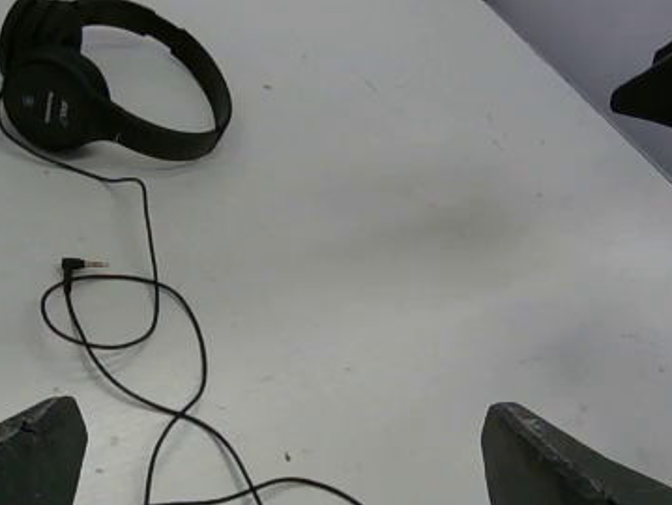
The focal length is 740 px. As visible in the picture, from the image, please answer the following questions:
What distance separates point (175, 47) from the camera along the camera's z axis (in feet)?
2.101

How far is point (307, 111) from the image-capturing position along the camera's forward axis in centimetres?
66.3

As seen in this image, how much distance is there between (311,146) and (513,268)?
0.641 ft

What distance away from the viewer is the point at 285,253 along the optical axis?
533 millimetres

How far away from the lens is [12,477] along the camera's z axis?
0.368ft

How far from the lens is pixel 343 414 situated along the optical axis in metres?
0.454

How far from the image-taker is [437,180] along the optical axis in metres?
0.657

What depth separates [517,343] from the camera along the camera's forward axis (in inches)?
21.70

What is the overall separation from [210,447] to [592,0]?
2.458ft

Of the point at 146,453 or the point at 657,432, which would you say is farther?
the point at 657,432

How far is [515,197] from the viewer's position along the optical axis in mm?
681

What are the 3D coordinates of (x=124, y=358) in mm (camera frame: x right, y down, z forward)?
(-126, 63, 429)

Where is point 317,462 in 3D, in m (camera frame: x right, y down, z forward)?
(-0.011, 0.124, 0.424)

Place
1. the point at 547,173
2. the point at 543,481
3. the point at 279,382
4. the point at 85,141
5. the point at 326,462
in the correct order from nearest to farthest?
1. the point at 543,481
2. the point at 326,462
3. the point at 279,382
4. the point at 85,141
5. the point at 547,173

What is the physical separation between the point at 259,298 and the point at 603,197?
400 mm

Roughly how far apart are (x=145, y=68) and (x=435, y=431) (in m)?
0.383

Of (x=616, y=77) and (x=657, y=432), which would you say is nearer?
(x=657, y=432)

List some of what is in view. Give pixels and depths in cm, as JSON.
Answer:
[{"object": "plug", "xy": [73, 266], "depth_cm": 45.5}]
